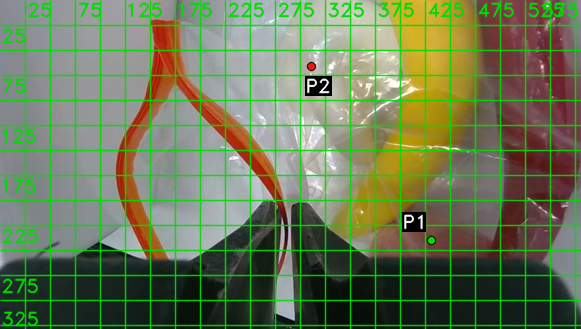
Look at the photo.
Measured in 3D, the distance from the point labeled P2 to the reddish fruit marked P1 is 12.4 cm.
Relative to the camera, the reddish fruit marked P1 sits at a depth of 18.3 cm.
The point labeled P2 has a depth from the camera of 19.4 cm.
